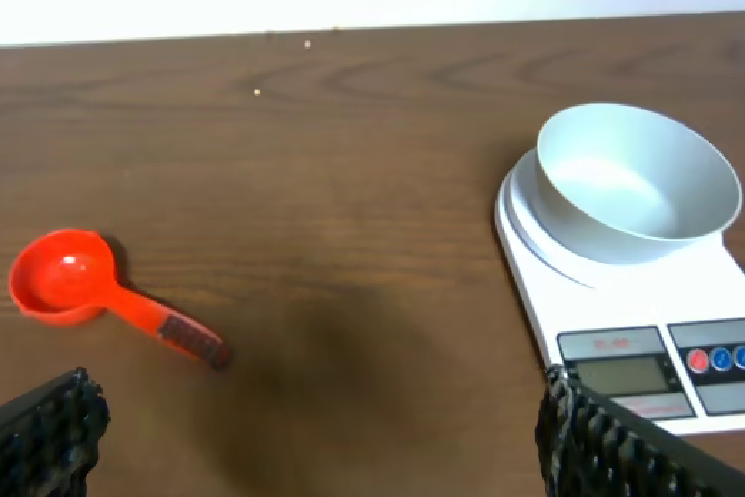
[INFO] range to the display @ x=624, y=376 from gripper tips: 0.26 m.
[INFO] sideways alignment to the white scale @ x=655, y=327: Right: 0.21 m.
[INFO] the handle @ x=173, y=327 L-R distance from jaws: Left: 0.10 m.
[INFO] the red scoop @ x=66, y=287 L/R of the gripper: Left.
[INFO] the white scale @ x=655, y=327 ahead of fingertips along the approach axis: 0.16 m.
